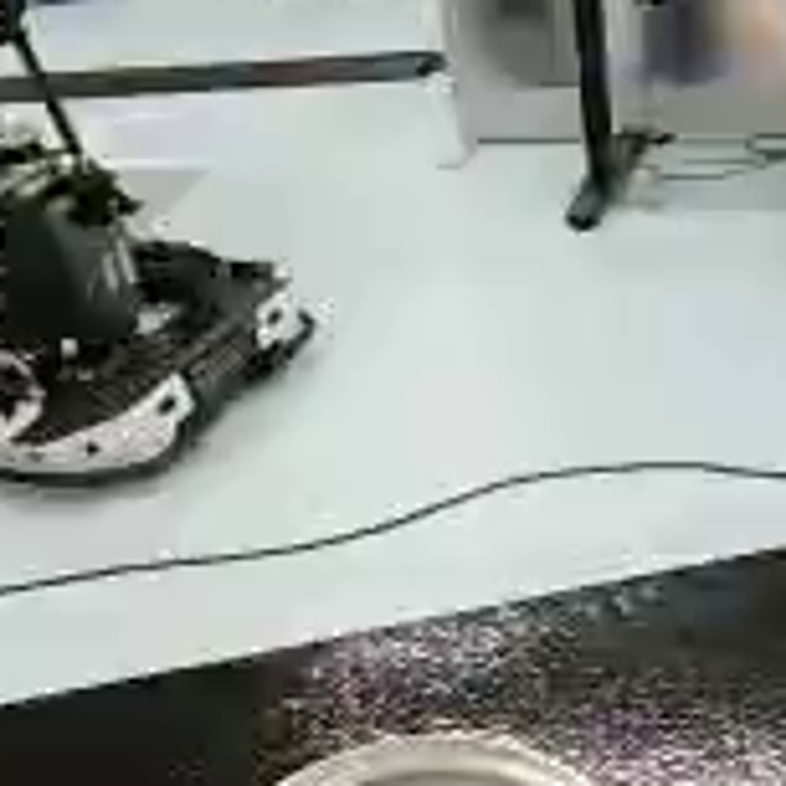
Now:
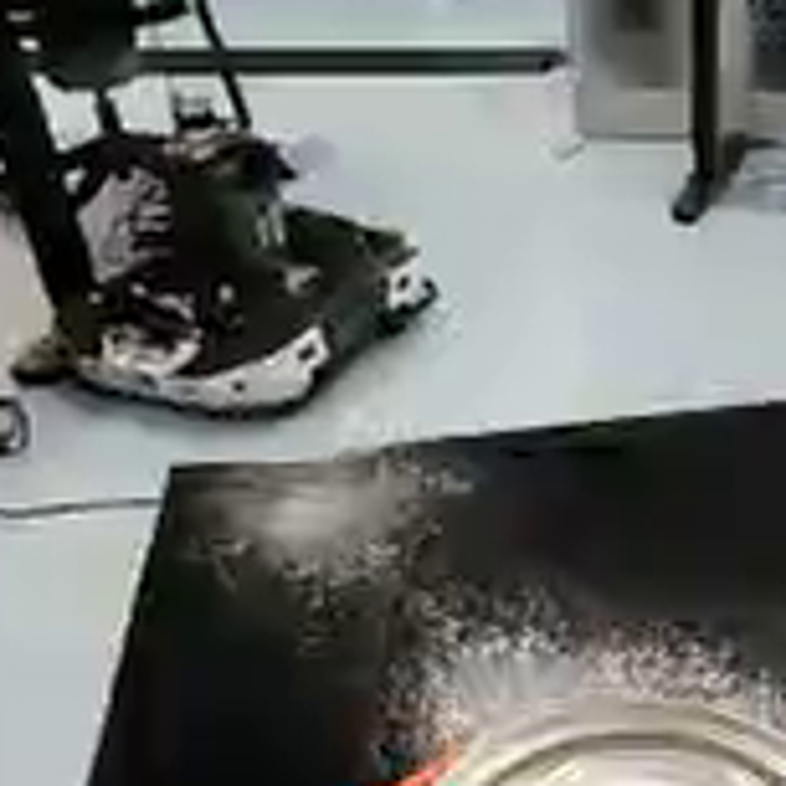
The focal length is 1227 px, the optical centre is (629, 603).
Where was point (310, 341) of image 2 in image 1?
[171, 391]
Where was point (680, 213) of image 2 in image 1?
[576, 219]
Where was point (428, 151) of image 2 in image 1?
[305, 171]
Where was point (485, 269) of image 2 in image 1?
[370, 297]
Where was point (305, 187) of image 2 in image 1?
[163, 218]
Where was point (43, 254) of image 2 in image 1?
out of view
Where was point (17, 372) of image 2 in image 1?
out of view
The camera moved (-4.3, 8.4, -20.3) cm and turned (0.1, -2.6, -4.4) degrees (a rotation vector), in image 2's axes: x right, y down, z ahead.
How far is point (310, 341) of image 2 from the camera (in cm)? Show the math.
In image 1: (171, 391)
Lens distortion: small
Without the rotation = (171, 391) rotated by (-0.1, 2.6, 4.4) degrees = (251, 365)
Shift in x = 251 − 310 = -59 px
Pixels from centre = 251 − 629 = -378 px
Depth = (focal length × move right − pixels from centre × move ahead) / shift = (1227 × (-4.3) − (-378) × (-20.3)) / (-59) = (-5276.1 − 7673.4) / (-59) = -12949.5 / (-59) = 219.5 cm
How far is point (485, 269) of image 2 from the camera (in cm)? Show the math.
In image 1: (370, 297)
Lens distortion: small
Without the rotation = (370, 297) rotated by (-0.1, 2.6, 4.4) degrees = (452, 285)
Shift in x = 452 − 485 = -33 px
Pixels from centre = 452 − 629 = -177 px
Depth = (focal length × move right − pixels from centre × move ahead) / shift = (1227 × (-4.3) − (-177) × (-20.3)) / (-33) = (-5276.1 − 3593.1) / (-33) = -8869.2 / (-33) = 268.8 cm
